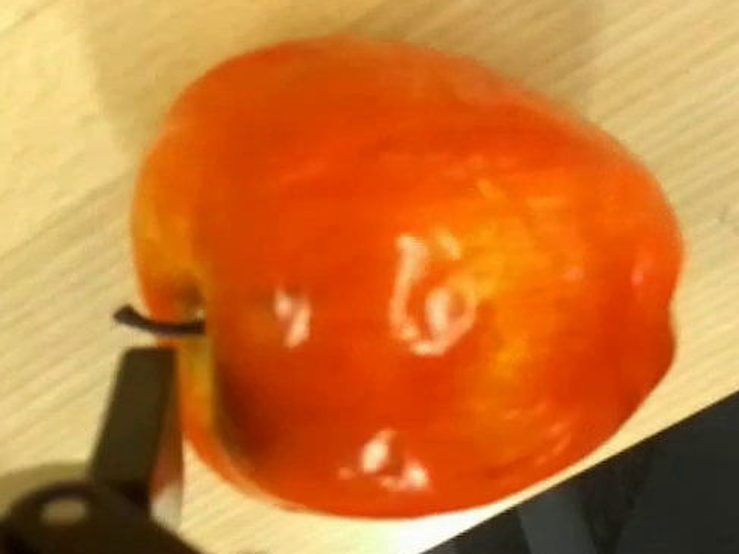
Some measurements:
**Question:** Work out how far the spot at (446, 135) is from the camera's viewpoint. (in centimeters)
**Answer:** Looks like 14.8 cm.

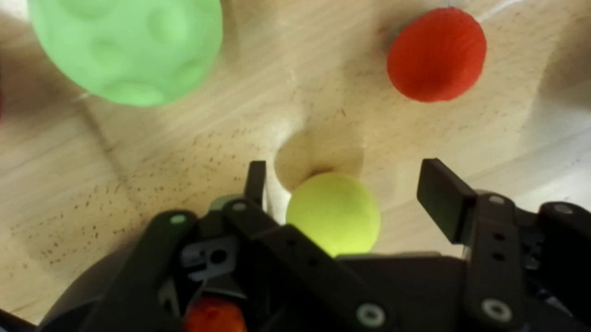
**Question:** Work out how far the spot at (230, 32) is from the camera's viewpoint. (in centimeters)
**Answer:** Looks like 16.8 cm.

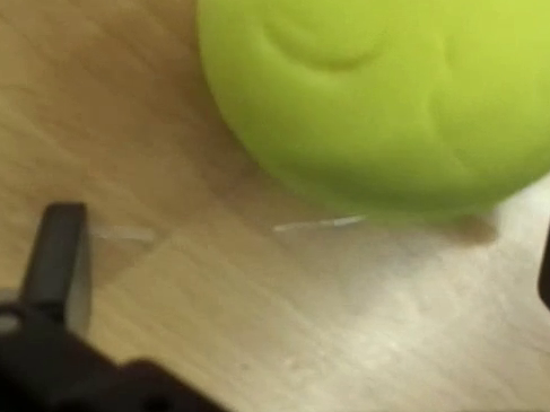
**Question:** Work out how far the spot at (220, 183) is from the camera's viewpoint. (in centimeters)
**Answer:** Looks like 15.6 cm.

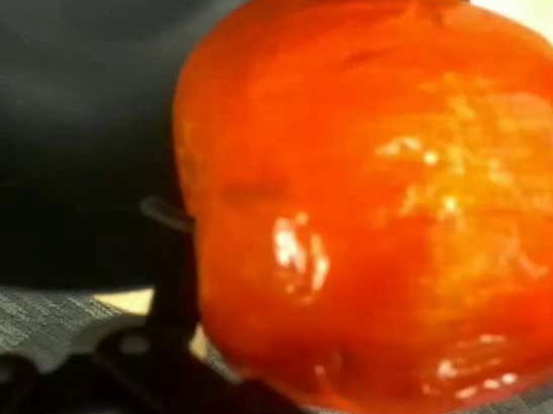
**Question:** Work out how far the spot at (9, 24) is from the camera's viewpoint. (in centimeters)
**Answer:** Looks like 21.8 cm.

